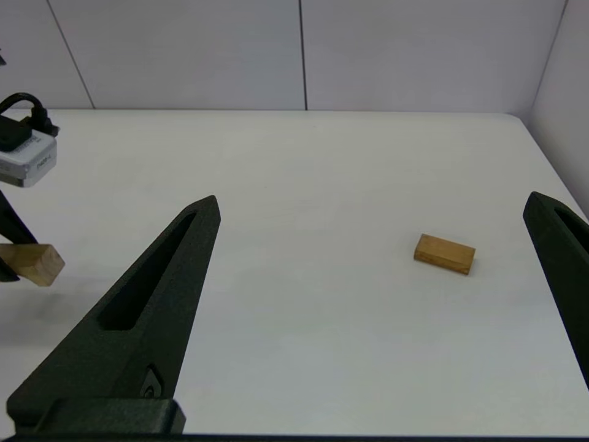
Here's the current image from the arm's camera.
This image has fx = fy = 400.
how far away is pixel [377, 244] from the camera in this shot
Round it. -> 17 in.
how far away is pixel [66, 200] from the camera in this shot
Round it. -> 22 in.
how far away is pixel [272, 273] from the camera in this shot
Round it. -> 17 in.
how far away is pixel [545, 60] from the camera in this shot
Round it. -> 23 in.
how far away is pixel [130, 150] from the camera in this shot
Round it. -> 26 in.
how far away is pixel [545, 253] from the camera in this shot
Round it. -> 4 in.
